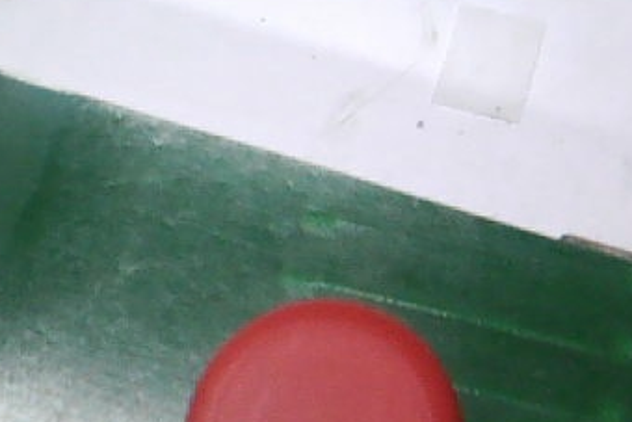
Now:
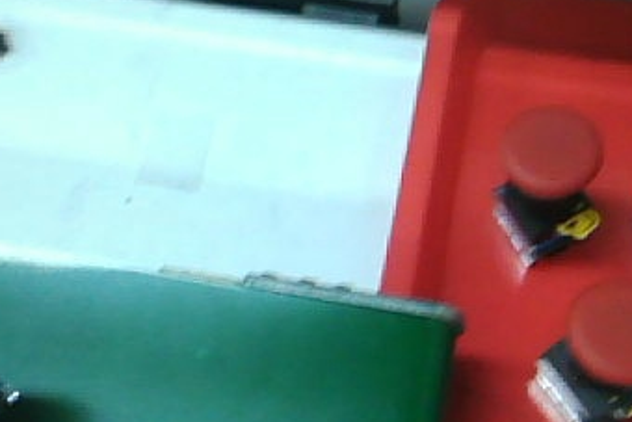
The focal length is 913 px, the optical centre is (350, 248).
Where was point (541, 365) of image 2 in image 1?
out of view
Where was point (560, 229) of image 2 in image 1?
out of view
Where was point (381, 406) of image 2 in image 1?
out of view
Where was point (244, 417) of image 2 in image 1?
out of view
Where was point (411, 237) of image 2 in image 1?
out of view
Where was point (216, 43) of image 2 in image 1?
out of view
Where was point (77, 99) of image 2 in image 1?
out of view
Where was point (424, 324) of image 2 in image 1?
out of view
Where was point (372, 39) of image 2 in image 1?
out of view
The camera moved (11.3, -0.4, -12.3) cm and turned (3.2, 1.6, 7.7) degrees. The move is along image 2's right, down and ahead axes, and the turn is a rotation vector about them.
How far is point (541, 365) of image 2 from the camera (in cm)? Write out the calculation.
In image 1: out of view, so can't triangulate
Depth ≈ 35.2 cm
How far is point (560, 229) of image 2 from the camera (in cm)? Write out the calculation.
In image 1: out of view, so can't triangulate
Depth ≈ 36.7 cm
